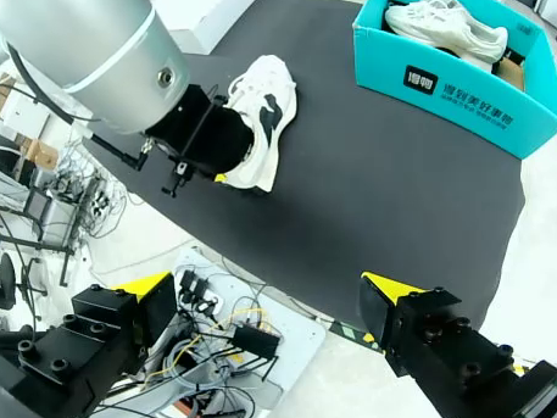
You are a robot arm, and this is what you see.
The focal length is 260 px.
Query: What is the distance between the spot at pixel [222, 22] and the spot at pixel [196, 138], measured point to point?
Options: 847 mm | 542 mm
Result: 542 mm
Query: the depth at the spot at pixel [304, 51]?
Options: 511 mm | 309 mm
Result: 511 mm
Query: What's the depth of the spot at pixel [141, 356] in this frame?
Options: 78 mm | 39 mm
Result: 78 mm
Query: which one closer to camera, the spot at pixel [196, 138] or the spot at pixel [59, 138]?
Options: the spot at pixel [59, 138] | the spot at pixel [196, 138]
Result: the spot at pixel [196, 138]
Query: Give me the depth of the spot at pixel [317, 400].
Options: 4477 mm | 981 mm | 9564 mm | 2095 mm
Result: 981 mm
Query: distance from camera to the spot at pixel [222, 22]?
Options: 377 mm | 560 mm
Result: 560 mm
